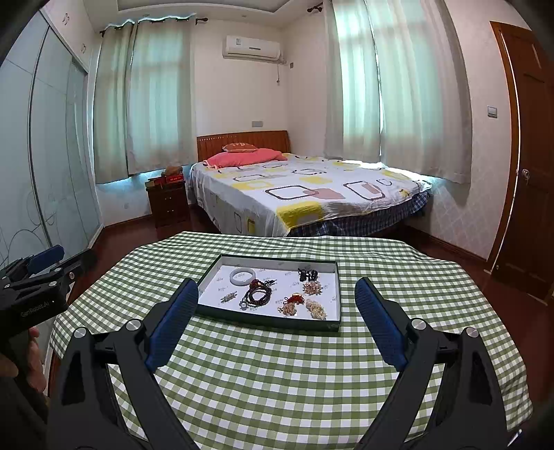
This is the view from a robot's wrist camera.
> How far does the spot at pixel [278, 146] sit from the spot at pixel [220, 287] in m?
2.82 m
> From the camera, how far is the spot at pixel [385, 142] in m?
1.67 m
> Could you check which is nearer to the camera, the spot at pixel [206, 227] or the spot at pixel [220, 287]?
the spot at pixel [220, 287]
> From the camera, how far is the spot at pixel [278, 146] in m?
3.02 m
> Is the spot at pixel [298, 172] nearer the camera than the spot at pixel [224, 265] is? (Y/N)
N
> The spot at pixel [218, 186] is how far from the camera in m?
1.49 m
